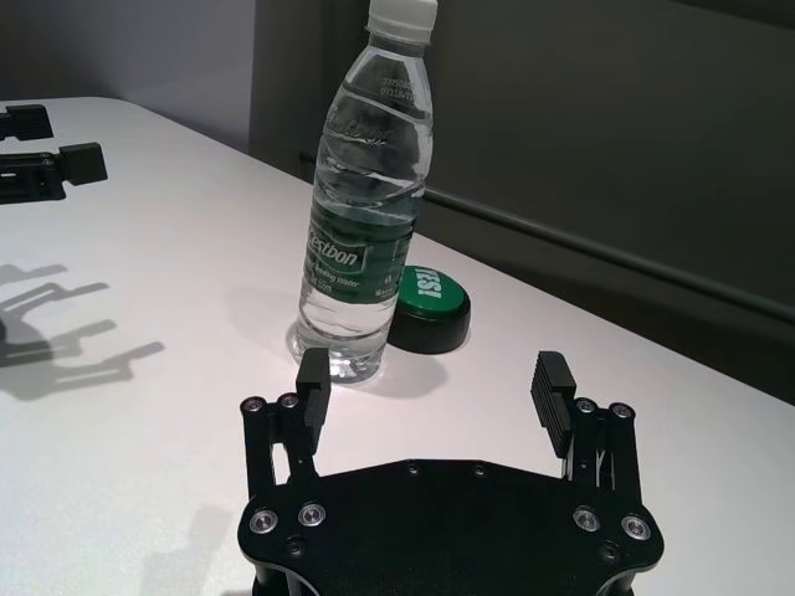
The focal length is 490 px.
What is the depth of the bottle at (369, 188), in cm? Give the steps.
Real span: about 5.9 cm
Endpoints: (313, 178), (421, 198)
Span in pixels = sqrt((421 - 313)^2 + (198 - 178)^2) = 110 px
Distance from the camera = focal length * real span / span in pixels = 490 * 5.9 / 110 = 26.3 cm
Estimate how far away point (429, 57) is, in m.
0.89
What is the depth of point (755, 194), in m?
0.80
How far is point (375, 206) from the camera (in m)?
0.26
